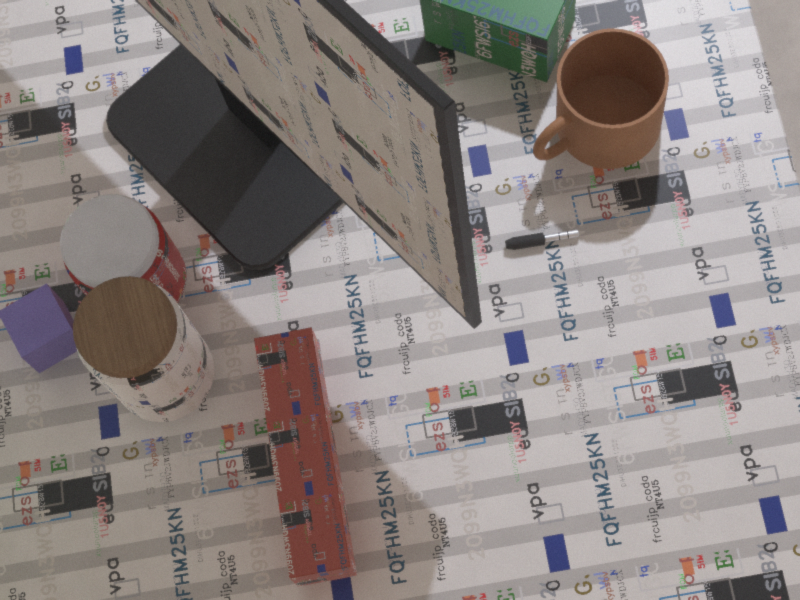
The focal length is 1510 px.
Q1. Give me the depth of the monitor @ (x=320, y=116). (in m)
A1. That's 1.0 m.

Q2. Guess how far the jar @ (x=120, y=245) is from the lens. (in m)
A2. That's 1.2 m.

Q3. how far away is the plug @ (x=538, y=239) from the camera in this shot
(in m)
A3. I'd estimate 1.3 m.

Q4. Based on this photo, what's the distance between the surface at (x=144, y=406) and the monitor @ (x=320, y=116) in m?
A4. Around 0.3 m.

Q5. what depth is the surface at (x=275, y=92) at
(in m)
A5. Approximately 1.1 m.

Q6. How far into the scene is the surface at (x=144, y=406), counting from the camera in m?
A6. I'd estimate 1.2 m.

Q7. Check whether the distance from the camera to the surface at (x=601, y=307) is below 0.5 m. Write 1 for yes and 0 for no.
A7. 0

